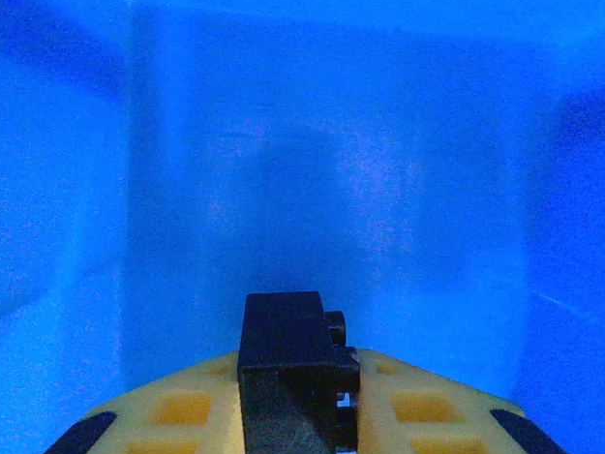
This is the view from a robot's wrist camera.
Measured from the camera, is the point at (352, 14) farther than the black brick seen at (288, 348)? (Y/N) Y.
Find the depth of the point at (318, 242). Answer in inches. It's roughly 4.5 inches from the lens.
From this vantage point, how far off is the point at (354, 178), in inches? It's roughly 4.4 inches from the lens.
